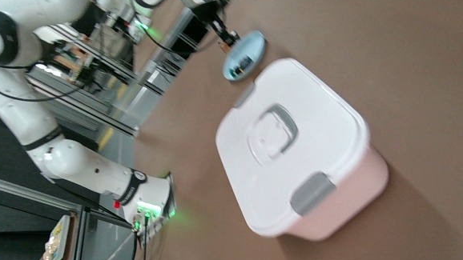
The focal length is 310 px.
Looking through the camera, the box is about forty-seven centimetres away.
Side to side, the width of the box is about twenty-four centimetres.
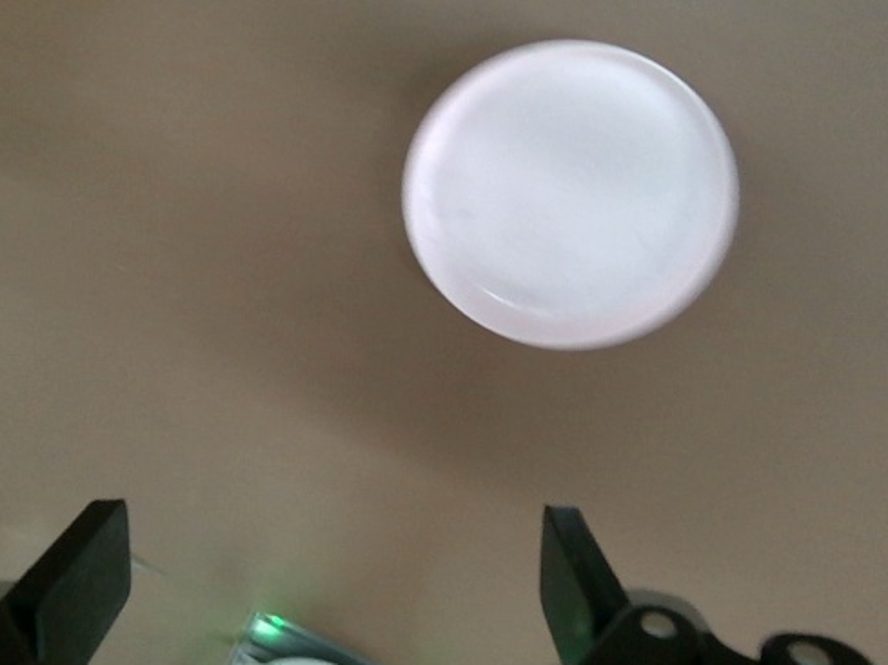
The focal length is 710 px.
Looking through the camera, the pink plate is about forty-two centimetres away.
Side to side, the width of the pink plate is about nineteen centimetres.
